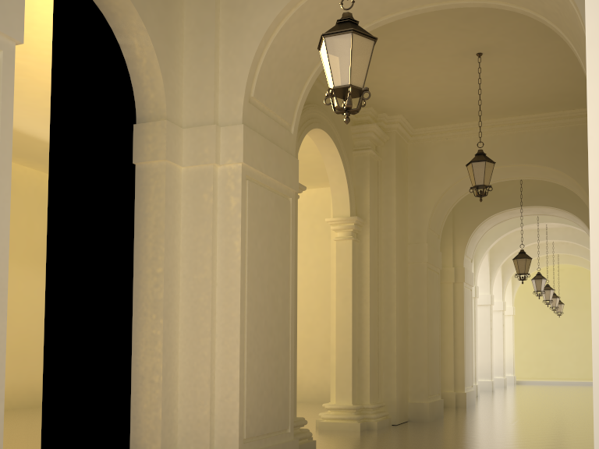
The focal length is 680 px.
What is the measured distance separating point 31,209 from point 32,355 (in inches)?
161

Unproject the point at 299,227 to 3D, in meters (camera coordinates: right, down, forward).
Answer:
(0.02, 0.11, 21.75)

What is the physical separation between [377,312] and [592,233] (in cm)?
1253

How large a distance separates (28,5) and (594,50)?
1060cm

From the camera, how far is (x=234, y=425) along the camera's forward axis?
7149 millimetres

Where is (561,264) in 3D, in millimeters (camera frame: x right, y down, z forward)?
(13418, 2023, 34321)

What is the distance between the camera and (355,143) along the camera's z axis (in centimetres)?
1460

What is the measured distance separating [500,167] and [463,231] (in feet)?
15.2

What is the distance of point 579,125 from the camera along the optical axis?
1446cm

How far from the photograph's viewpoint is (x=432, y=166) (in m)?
15.6

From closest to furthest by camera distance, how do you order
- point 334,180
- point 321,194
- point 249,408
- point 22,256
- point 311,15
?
point 249,408, point 311,15, point 334,180, point 22,256, point 321,194

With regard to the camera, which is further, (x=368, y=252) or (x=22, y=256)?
(x=22, y=256)

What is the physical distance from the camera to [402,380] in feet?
47.6

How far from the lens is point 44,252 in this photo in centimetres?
2005

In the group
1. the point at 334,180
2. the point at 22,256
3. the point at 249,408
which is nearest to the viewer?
the point at 249,408

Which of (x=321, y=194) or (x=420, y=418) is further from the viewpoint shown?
(x=321, y=194)

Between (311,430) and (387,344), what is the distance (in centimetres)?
257

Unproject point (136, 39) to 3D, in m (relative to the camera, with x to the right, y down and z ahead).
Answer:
(-1.70, -1.92, 7.60)

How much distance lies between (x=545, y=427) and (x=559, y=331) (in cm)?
2709

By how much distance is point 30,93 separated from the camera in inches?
569

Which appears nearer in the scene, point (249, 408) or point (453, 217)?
point (249, 408)

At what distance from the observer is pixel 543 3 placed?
24.6 ft

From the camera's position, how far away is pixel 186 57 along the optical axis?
8078 mm
